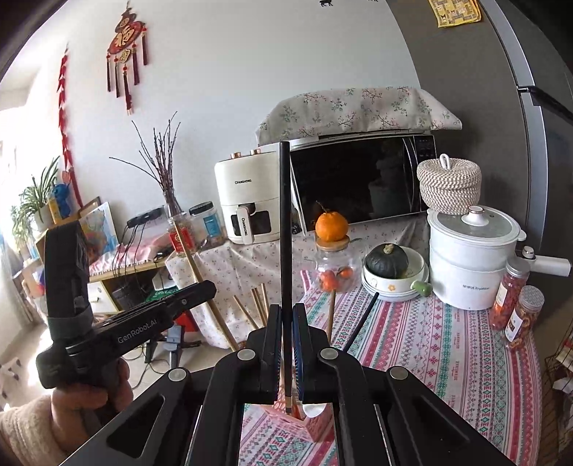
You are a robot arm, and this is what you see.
**Need the farther of point column 203, row 124 and point column 380, row 384 from the camera.**
Point column 203, row 124.

**Point column 138, row 249 from point column 380, row 384, distance (meters)?**
Around 1.043 metres.

**depth of point column 189, row 163
(in meters)**
Around 0.897 metres.

**What depth does the camera see point column 364, row 104 at (meters)?**
Around 0.493 metres.

**Which lies at a shorter distance from the camera: point column 223, row 84 or point column 187, row 205?**
Point column 223, row 84.

